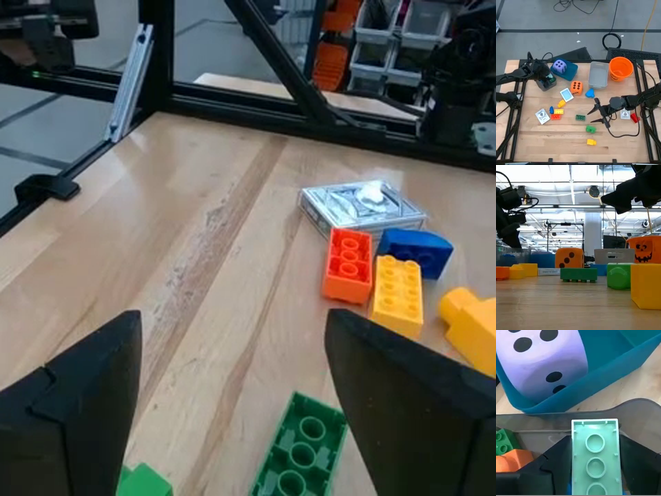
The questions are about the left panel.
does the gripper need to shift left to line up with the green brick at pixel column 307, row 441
no
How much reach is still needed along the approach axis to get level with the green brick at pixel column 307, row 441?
7.8 cm
